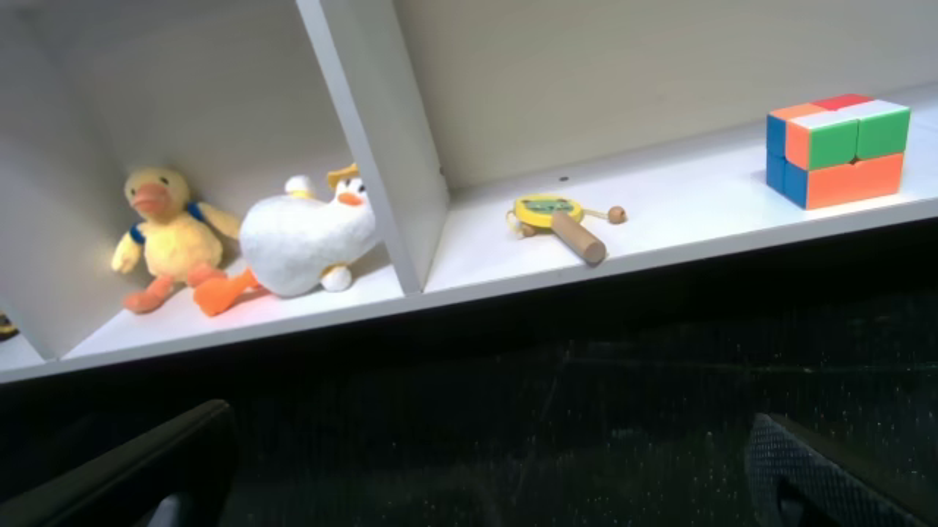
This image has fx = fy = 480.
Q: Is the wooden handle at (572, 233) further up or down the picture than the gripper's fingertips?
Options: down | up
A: up
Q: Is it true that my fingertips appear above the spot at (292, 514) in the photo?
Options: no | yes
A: yes
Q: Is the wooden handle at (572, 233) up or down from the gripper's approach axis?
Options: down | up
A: down
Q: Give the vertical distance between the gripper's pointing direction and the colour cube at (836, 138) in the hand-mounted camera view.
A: Up: 1.4 centimeters
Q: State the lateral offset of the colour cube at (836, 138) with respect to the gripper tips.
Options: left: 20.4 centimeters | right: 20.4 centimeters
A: right: 20.4 centimeters
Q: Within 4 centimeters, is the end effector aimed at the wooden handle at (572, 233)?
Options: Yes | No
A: No
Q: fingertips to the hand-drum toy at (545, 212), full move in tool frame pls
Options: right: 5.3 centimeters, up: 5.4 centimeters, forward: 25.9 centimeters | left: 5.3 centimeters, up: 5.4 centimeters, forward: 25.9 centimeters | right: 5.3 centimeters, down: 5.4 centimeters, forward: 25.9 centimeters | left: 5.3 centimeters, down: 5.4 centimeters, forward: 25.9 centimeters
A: right: 5.3 centimeters, down: 5.4 centimeters, forward: 25.9 centimeters
